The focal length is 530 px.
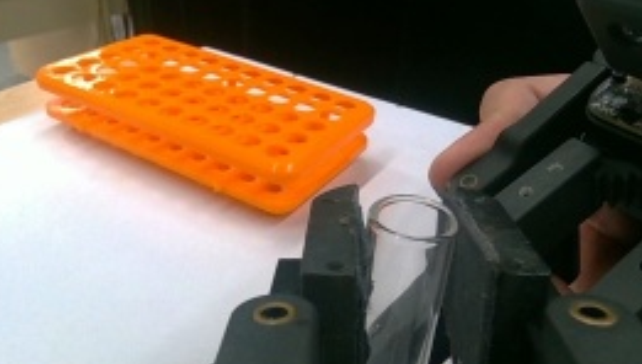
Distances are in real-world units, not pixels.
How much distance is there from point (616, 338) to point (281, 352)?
1.68 inches

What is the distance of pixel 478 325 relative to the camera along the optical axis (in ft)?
0.260

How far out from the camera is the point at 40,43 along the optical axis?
5.893 feet

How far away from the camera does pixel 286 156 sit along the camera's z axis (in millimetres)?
341

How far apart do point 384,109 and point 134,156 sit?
239 mm

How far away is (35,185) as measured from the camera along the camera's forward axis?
37.9 centimetres

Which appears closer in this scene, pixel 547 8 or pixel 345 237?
pixel 345 237

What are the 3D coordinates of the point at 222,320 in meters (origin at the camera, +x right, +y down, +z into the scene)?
(-0.052, 0.075, 0.283)

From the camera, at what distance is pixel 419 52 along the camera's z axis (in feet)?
3.563

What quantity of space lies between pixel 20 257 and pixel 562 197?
30.5 cm

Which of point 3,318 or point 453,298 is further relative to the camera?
point 3,318

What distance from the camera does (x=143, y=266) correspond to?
0.316 m

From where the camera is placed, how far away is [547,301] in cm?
7.5

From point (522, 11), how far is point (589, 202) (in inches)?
34.64

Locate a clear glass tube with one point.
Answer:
(404, 286)

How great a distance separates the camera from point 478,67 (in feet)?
3.310

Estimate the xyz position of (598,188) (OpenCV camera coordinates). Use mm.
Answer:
(70, 2, 131)

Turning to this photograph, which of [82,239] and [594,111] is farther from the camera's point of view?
[82,239]
